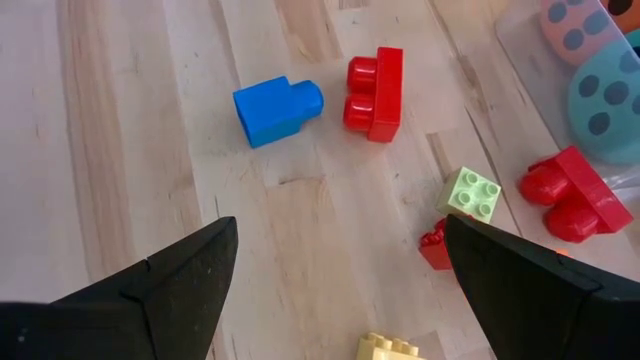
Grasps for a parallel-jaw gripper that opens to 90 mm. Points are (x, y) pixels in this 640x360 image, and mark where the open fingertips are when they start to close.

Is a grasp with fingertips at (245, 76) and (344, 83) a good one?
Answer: No

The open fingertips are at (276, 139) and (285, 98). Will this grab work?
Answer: No

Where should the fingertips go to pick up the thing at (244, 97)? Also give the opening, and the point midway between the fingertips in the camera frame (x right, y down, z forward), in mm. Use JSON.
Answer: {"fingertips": [[227, 131], [328, 91]], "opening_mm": 81, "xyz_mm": [-29, -49, 239]}

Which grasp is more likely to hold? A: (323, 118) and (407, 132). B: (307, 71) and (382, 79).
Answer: A

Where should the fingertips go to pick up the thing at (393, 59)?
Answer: [[328, 95], [404, 105]]

